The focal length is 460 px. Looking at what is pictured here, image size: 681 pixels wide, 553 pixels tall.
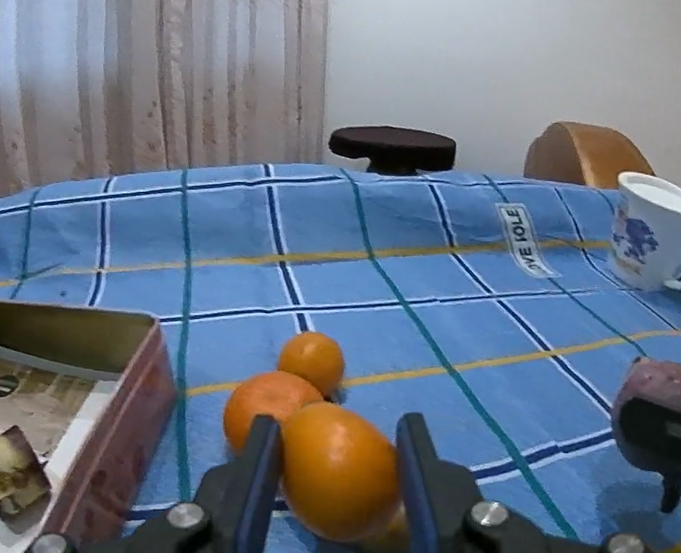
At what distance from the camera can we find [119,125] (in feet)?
3.999

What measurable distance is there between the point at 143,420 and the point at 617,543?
0.605ft

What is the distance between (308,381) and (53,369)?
15.6 centimetres

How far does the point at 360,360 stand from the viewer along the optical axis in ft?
0.873

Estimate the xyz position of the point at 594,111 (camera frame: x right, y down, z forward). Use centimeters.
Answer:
(136.9, -92.0, 211.7)

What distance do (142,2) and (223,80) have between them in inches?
21.50

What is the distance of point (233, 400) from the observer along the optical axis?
0.189 metres

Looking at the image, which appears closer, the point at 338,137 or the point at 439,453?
the point at 439,453

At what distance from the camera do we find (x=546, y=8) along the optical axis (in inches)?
77.62

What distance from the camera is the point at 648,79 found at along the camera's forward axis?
1.940 metres

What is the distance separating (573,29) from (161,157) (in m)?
2.131

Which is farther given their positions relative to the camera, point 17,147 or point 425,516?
point 17,147

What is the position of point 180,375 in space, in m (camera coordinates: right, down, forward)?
(-0.091, 0.055, 0.244)

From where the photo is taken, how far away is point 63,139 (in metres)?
1.032

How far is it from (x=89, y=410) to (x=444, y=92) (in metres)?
2.485

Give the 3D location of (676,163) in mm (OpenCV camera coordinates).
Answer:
(1900, -683, 2055)

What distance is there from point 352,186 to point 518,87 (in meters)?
2.234

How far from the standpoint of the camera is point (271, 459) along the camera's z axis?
10.0 centimetres

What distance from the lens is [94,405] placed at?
0.212 m

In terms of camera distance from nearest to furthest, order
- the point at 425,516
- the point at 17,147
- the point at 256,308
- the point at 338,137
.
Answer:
the point at 425,516, the point at 256,308, the point at 17,147, the point at 338,137

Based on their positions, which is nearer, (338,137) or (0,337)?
(0,337)

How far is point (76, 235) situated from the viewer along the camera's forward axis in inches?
14.15

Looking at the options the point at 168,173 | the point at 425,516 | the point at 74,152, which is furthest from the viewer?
the point at 74,152
